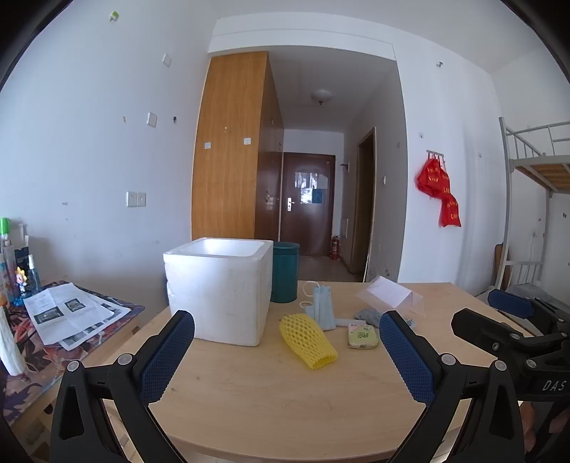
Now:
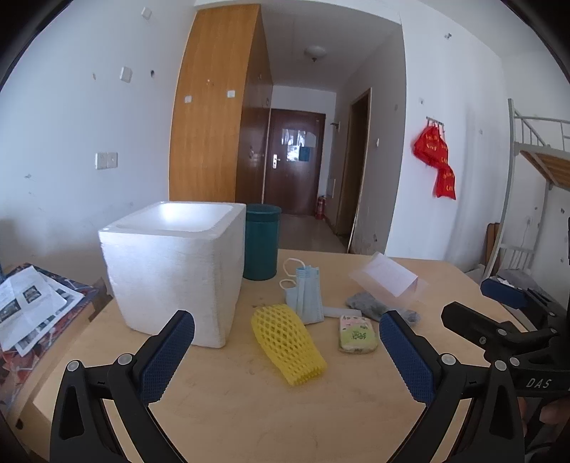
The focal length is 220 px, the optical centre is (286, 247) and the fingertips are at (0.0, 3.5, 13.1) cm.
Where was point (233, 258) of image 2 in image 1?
[266, 280]
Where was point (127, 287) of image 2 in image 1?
[184, 298]
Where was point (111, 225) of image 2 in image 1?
[172, 250]
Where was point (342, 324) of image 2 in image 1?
[350, 329]
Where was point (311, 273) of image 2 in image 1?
[324, 290]
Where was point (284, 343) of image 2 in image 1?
[305, 337]
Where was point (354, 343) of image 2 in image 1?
[359, 341]
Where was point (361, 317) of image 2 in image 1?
[365, 325]
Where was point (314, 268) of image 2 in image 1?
[326, 287]
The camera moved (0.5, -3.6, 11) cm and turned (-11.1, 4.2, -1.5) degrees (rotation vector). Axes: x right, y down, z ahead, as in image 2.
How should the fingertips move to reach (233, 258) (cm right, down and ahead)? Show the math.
In image 1: (266, 280)
Lens distortion: small
Without the rotation = (266, 280) rotated by (11.1, -4.2, 1.5) degrees = (250, 236)
Parallax in y = 236 - 258 = -22 px
Pixels from centre = 236 - 247 = -11 px
Depth = (focal length * move down - pixels from centre * move ahead) / parallax = (220 * (-3.6) - (-11) * 11) / (-22) = (-792 - (-121)) / (-22) = -671 / (-22) = 30.5 cm
Right of the camera = (x - centre x) * depth / focal length = (233 - 286) * 30.5 / 220 = -7.3 cm
Down from the camera = (y - centre y) * depth / focal length = (258 - 247) * 30.5 / 220 = 1.5 cm
From the fingertips = (right, down, depth) - fingertips = (-7.3, 1.5, 30.5) - (0.0, 3.5, 13.1) = (-7.3, -2.0, 17.4) cm
If I closed now, would that point be between the fingertips? no
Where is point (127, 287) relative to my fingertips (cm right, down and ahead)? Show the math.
In image 1: (184, 298)
Lens distortion: too large to triangulate
Depth: about 22.5 cm
Right of the camera: about -20.4 cm
Down from the camera: about 5.1 cm
From the fingertips = (right, down, depth) - fingertips = (-20.4, 5.1, 22.5) - (0.0, 3.5, 13.1) = (-20.4, 1.6, 9.4) cm
If I closed now, would that point be between the fingertips? no
